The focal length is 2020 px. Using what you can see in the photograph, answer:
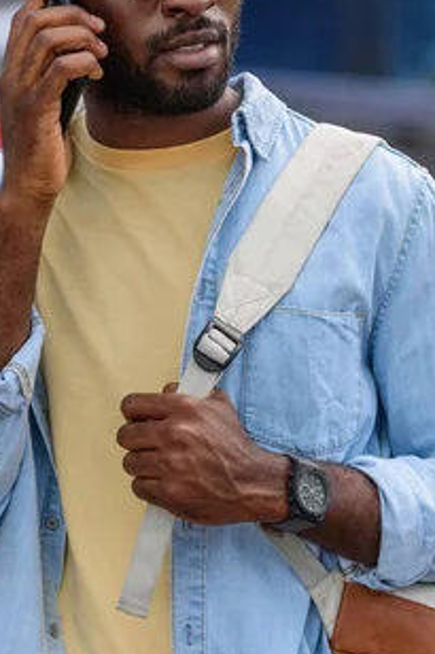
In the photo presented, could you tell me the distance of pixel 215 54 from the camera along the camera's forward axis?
2.32 meters

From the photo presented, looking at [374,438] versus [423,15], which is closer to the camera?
[374,438]

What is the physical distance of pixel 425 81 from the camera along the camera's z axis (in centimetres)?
895

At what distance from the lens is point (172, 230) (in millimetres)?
2304

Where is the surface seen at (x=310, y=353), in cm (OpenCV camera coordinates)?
(10, 3, 220)

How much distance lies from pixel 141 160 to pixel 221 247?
16cm

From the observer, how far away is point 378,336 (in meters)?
2.24

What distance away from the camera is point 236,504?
6.89 feet

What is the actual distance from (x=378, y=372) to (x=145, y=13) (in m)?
0.49

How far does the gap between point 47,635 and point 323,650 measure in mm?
309

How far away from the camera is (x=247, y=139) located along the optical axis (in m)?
2.29

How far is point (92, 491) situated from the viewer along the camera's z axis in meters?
2.27

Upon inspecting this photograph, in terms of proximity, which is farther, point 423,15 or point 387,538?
point 423,15

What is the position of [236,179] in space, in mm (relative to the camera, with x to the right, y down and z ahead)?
(22, -167, 2289)

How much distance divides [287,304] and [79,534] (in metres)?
0.35

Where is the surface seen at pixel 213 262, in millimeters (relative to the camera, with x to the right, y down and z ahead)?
(-5, -72, 2244)

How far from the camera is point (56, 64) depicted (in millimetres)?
2158

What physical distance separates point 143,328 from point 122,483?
0.17 meters

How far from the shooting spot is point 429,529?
215 centimetres

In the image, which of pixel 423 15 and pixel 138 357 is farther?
pixel 423 15

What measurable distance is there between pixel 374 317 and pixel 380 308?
1 cm
